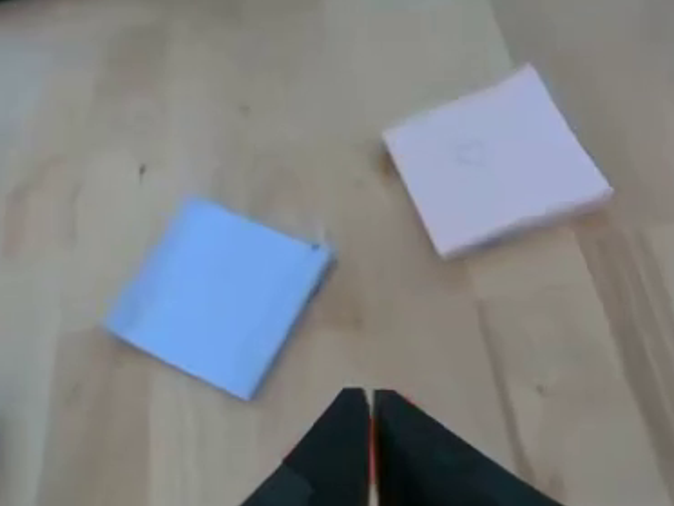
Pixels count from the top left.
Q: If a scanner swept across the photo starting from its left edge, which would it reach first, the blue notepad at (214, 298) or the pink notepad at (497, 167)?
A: The blue notepad
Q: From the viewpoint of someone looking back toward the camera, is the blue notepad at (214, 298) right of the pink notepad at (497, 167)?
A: Yes
